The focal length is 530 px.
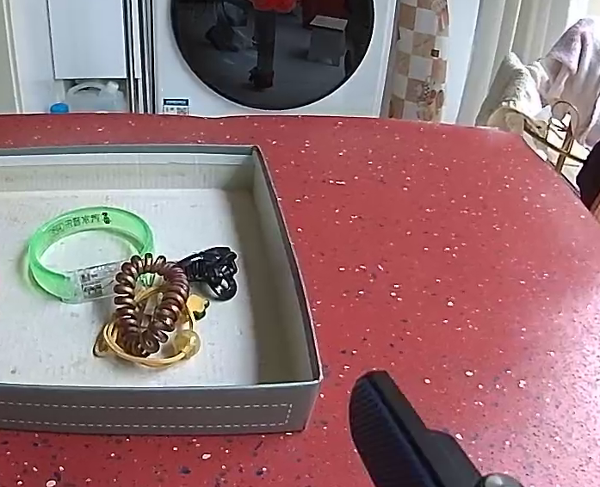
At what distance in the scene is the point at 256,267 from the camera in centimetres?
31.4

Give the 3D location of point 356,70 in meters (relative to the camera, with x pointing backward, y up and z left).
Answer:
(-1.311, 0.438, -0.160)

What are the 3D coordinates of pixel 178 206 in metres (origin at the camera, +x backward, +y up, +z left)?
(-0.355, 0.025, 0.083)

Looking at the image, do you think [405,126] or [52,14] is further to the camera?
[52,14]

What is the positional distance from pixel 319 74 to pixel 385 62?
181 millimetres

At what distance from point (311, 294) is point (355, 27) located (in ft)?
3.607

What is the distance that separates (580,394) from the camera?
269 millimetres

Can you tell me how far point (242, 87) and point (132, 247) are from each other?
1.054 m

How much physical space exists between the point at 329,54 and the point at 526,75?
57.7 centimetres

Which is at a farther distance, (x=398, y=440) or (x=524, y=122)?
(x=524, y=122)

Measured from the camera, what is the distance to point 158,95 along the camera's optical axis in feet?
4.147

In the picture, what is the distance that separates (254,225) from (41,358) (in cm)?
16.4

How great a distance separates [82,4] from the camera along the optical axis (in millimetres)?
1120

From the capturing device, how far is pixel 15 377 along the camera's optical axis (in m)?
0.221

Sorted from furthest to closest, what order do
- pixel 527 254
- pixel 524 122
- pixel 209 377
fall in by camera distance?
1. pixel 524 122
2. pixel 527 254
3. pixel 209 377

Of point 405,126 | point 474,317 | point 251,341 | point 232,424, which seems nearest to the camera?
point 232,424

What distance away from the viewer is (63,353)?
23.8cm

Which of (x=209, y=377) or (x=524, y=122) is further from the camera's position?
(x=524, y=122)

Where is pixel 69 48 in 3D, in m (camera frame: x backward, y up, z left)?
(-1.185, 0.502, 0.564)

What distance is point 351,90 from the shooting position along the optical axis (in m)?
1.344

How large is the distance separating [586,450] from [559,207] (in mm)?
254

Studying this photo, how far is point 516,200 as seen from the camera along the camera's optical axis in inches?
17.20

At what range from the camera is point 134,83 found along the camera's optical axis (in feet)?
3.772
